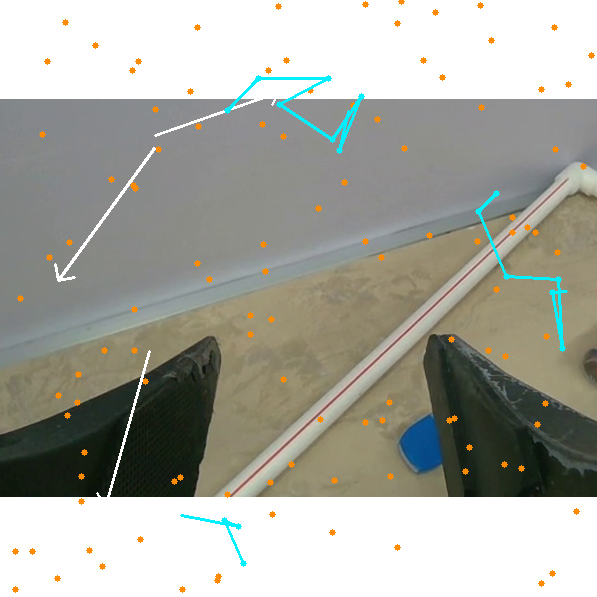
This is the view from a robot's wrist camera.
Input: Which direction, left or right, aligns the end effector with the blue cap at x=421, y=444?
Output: Right
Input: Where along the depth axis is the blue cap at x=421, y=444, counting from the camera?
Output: 459 mm
